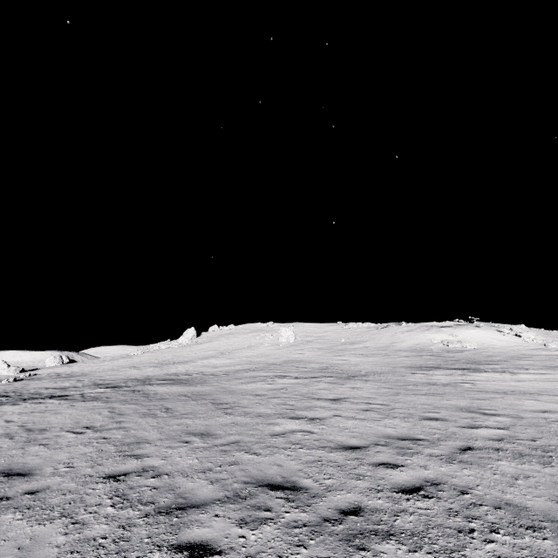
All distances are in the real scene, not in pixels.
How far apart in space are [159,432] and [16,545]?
5.14 meters

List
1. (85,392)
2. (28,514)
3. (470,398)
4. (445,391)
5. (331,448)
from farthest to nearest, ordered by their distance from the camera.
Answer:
(85,392) → (445,391) → (470,398) → (331,448) → (28,514)

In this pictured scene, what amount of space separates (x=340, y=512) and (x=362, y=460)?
6.93 feet

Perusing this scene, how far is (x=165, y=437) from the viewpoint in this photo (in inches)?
325

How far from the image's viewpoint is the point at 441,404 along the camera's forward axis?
36.5ft

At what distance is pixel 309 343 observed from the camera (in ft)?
134

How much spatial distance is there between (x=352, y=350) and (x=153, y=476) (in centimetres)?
2978

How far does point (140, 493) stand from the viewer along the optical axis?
5109mm

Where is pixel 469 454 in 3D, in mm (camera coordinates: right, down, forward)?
(4358, 4019, 6383)

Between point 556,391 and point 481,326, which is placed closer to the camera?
point 556,391

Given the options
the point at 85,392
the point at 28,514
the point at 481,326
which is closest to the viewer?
the point at 28,514

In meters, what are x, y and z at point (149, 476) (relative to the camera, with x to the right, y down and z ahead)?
(-2.68, 4.08, 5.77)

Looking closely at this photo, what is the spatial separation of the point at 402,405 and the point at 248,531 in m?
8.96

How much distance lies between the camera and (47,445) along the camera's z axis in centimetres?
782

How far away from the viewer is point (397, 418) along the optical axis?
9336 millimetres

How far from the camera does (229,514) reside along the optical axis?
14.3 feet

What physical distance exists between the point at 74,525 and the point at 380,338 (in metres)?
38.0

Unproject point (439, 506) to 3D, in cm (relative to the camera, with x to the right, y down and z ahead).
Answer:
(255, 361, 442)

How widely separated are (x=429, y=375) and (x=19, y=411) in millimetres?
21970

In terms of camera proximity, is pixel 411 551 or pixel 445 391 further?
pixel 445 391

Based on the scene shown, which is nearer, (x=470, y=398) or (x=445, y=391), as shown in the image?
(x=470, y=398)

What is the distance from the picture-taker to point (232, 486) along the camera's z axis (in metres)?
5.23

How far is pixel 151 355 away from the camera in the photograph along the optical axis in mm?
46281
